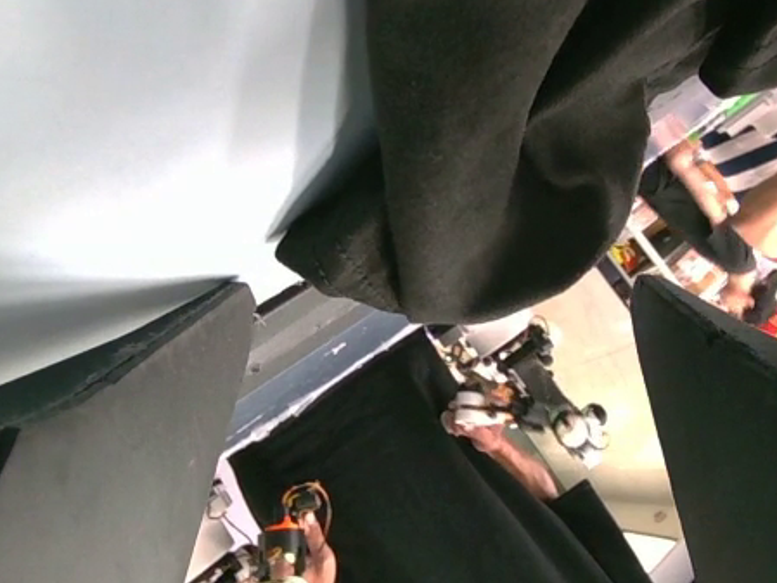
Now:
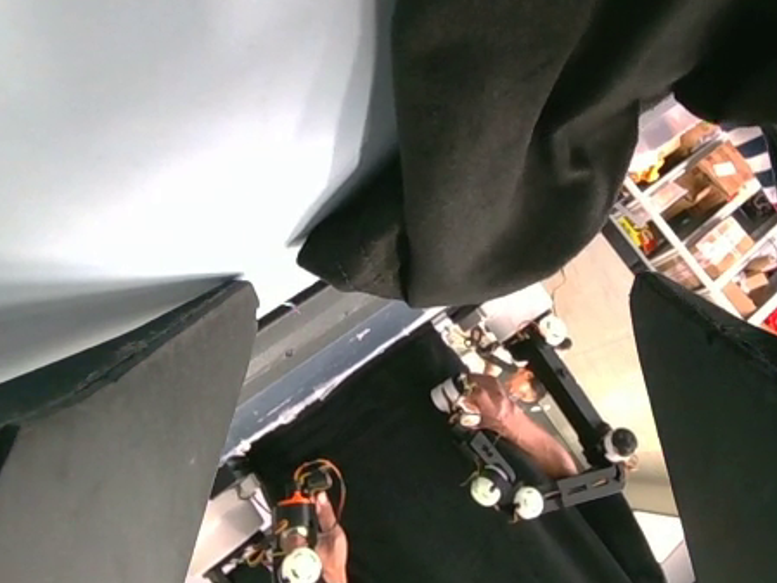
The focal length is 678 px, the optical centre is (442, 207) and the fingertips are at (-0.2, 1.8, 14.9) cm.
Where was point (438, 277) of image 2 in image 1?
[424, 286]
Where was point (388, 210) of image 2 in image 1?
[363, 200]
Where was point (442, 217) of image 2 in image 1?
[425, 217]
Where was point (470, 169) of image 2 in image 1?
[458, 163]
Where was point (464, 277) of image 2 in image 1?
[452, 288]
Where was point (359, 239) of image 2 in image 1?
[333, 233]
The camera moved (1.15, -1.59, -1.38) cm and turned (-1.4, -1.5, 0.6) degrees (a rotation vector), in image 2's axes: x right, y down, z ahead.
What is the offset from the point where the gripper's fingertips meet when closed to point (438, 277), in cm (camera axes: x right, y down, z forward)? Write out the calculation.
Match in image 1: (424, 286)
Lens distortion: small
Without the rotation = (424, 286) rotated by (1.4, 1.5, -0.6) degrees = (443, 269)
Parallax in y = 269 - 277 = -8 px, too small to triangulate
Depth ~ 16.1 cm
Right of the camera = (x - centre x) * depth / focal length = (438 - 442) * 16.1 / 678 = -0.1 cm
Down from the camera = (y - centre y) * depth / focal length = (277 - 207) * 16.1 / 678 = 1.7 cm
Offset = (right, down, depth) - fingertips = (-0.1, 1.7, 16.1) - (-0.2, 1.8, 14.9) = (0.1, -0.1, 1.2) cm
Between the fingers? maybe
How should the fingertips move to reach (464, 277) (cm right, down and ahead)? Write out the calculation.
Match in image 1: (452, 288)
Lens distortion: small
Without the rotation = (452, 288) rotated by (1.4, 1.5, -0.6) degrees = (470, 271)
Parallax in x = 470 - 464 = 6 px, too small to triangulate
Depth ~ 16.4 cm
Right of the camera = (x - centre x) * depth / focal length = (464 - 442) * 16.4 / 678 = 0.5 cm
Down from the camera = (y - centre y) * depth / focal length = (277 - 207) * 16.4 / 678 = 1.7 cm
Offset = (right, down, depth) - fingertips = (0.5, 1.7, 16.4) - (-0.2, 1.8, 14.9) = (0.7, -0.1, 1.5) cm
Between the fingers? maybe
